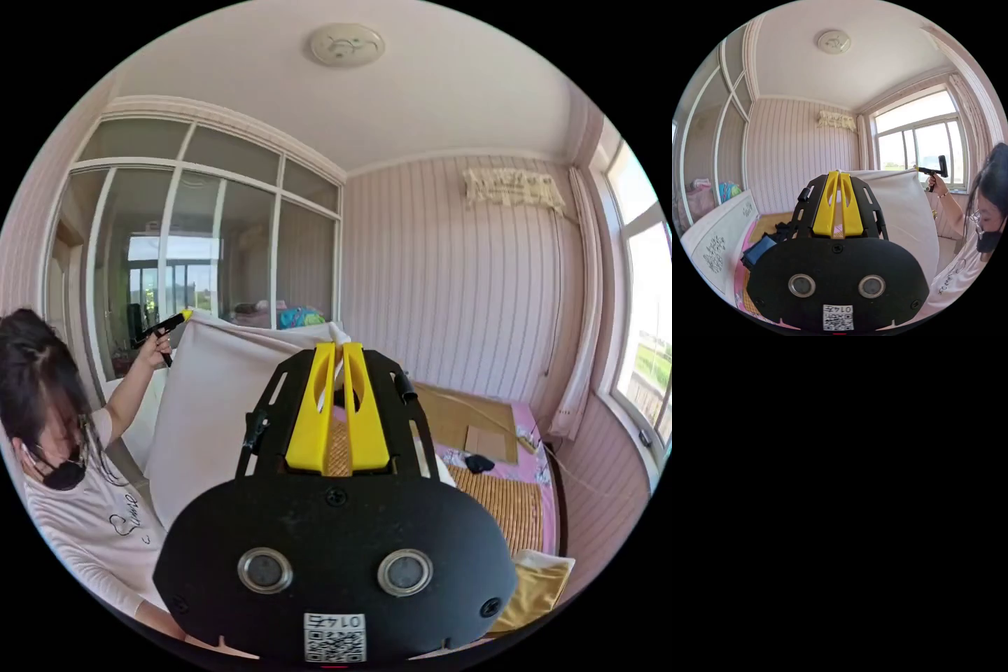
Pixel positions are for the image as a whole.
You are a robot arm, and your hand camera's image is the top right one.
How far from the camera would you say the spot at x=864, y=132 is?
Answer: 286.5 cm, roughly.
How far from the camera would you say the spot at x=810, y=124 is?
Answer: 222.0 cm, roughly.
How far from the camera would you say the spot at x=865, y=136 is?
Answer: 289.1 cm, roughly.
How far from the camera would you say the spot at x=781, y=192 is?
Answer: 194.8 cm, roughly.
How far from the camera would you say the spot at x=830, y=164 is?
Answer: 252.0 cm, roughly.
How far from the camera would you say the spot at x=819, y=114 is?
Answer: 227.7 cm, roughly.
